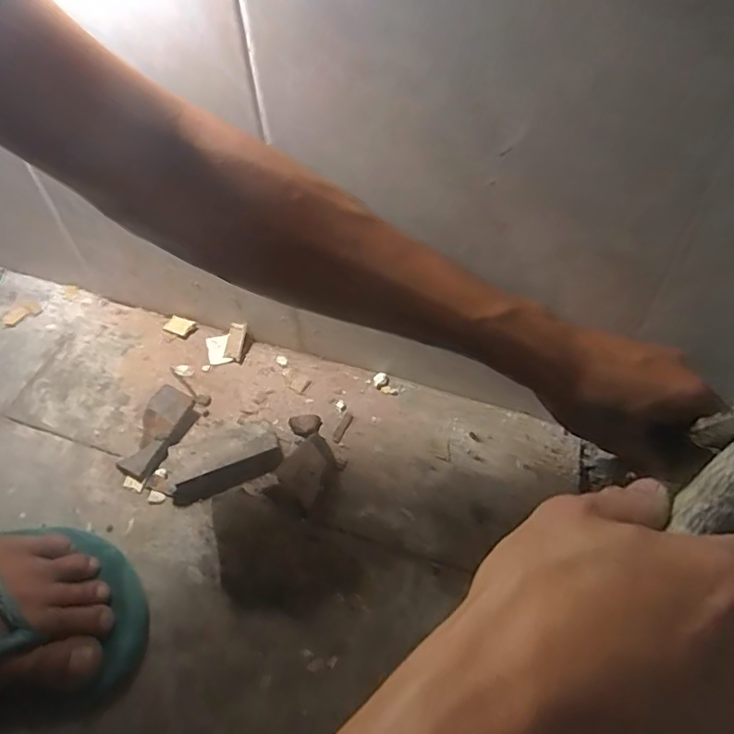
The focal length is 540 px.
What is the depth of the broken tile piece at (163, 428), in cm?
46.9
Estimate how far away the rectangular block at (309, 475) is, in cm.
42.7
